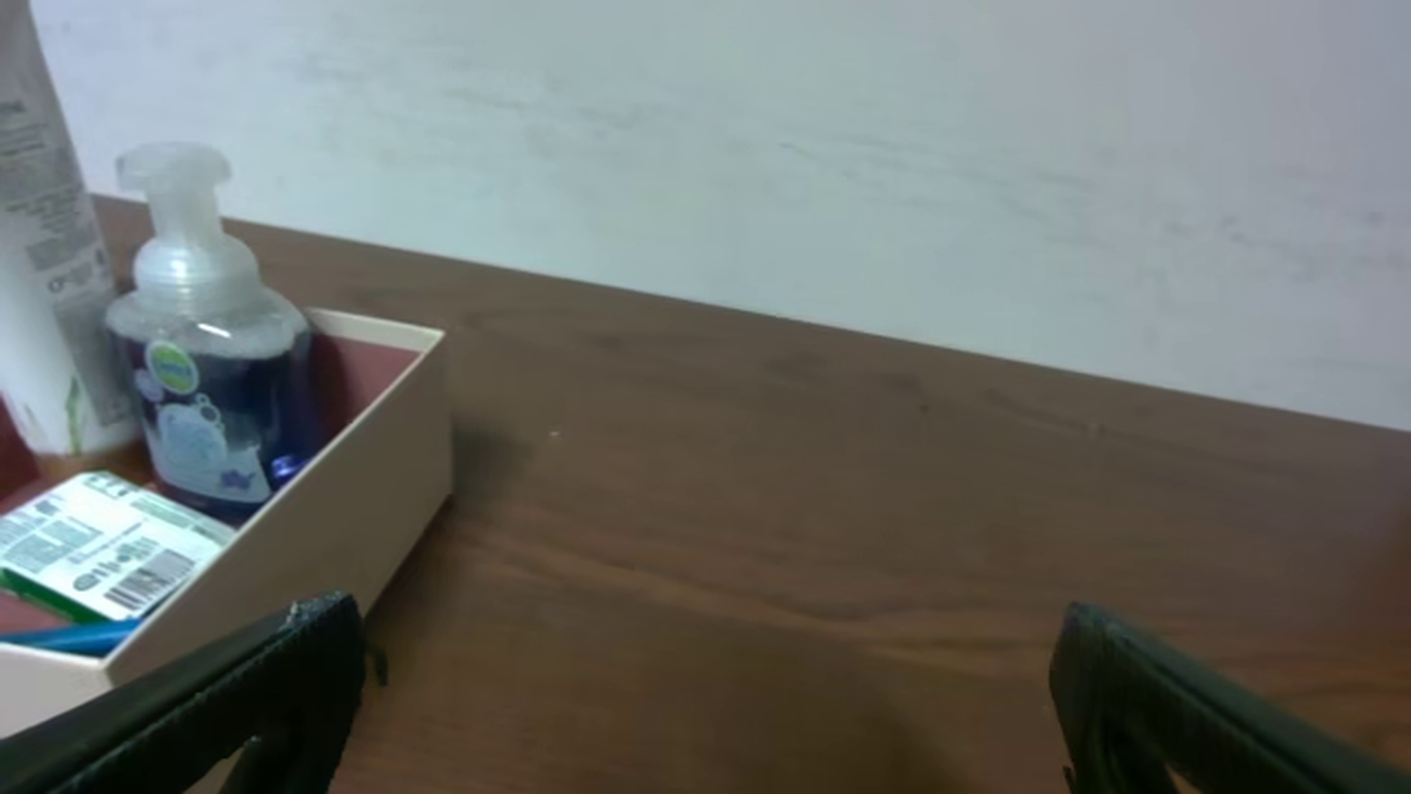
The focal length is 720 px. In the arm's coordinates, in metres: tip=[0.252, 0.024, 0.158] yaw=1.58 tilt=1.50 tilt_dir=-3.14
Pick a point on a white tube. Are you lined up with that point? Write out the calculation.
White tube: pixel (60, 382)
Where the gripper would land, going straight down: below the image
Offset right in the image ≈ -0.266 m
Offset up in the image ≈ 0.199 m
Image right, in the arm's axes = (cos(yaw), sin(yaw)) = (cos(1.58), sin(1.58)) = (-0.009, 1.000)
Image up, in the arm's axes = (-sin(yaw), cos(yaw)) = (-1.000, -0.009)
Move = offset right × image right + offset up × image up = -0.266 × (-0.009, 1.000) + 0.199 × (-1.000, -0.009) = (-0.197, -0.268) m
Goal = tip + move = (0.252, 0.024) + (-0.197, -0.268) = (0.055, -0.244) m
Distance to move = √((-0.197)² + (-0.268)²) = 0.333 m
Lined up (within 0.02 m)? 0.333 ≥ 0.02, so no
